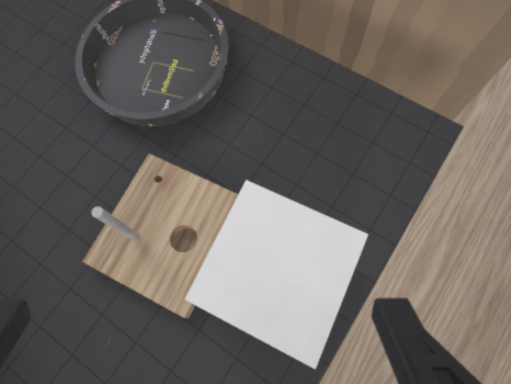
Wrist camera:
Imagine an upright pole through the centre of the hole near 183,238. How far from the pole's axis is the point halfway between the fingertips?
5.2 centimeters
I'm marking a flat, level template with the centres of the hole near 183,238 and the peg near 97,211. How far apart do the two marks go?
2.9 centimeters
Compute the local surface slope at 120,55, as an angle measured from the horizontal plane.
0 deg
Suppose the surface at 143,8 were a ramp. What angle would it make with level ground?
76 deg
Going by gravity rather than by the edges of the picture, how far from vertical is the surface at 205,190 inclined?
90 deg
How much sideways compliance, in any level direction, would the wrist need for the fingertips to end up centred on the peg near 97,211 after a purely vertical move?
7.4 centimeters
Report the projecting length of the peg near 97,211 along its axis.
5.7 centimeters
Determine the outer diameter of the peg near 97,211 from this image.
0.5 centimeters
